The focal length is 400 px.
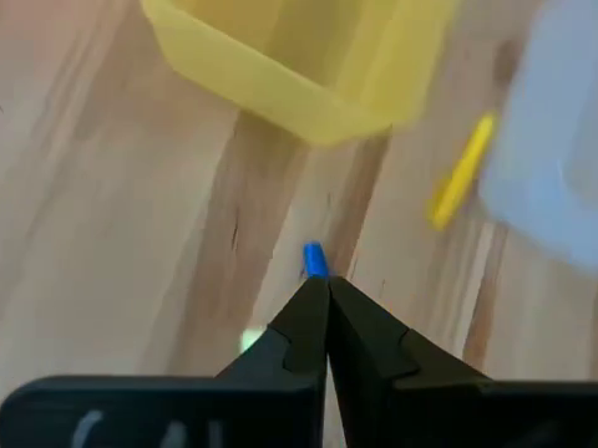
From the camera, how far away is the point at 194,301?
0.663 feet

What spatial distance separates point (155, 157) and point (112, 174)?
22 millimetres

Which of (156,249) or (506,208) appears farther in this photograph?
(506,208)

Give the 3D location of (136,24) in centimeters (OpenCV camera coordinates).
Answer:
(-8.4, -10.3, 20.7)

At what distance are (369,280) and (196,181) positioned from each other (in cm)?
11.0

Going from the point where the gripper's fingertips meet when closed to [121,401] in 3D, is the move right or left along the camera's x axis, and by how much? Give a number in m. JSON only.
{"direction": "left", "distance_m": 0.024}

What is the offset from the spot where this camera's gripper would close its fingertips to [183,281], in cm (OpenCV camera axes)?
(-6.7, 0.9, 9.2)

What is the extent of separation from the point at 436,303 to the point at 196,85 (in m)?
0.185

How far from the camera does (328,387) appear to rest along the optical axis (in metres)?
0.217

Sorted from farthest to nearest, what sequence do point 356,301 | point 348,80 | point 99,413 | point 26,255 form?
point 348,80 → point 26,255 → point 356,301 → point 99,413

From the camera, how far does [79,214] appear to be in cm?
19.0

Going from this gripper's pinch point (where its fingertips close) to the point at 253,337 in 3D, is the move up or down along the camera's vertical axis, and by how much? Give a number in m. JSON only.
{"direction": "down", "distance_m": 0.039}

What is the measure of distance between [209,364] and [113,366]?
0.147 feet

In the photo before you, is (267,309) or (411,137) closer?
(267,309)

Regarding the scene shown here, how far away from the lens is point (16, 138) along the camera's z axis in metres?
0.186

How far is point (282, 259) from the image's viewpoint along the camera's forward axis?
217 millimetres

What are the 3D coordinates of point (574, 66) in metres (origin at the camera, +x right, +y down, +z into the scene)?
(0.198, -0.113, 0.290)

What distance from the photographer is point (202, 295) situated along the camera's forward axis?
0.667 feet

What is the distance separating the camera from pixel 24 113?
18.8 centimetres

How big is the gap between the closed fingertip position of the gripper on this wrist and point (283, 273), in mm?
109

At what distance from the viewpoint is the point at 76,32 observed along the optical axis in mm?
198

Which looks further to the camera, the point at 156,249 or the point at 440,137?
the point at 440,137

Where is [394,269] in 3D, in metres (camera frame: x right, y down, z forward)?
(0.056, 0.027, 0.236)

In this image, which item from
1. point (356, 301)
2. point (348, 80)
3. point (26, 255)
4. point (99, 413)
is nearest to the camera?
point (99, 413)

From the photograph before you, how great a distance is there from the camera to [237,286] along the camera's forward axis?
0.209 metres

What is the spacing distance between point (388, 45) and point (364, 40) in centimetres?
1.5
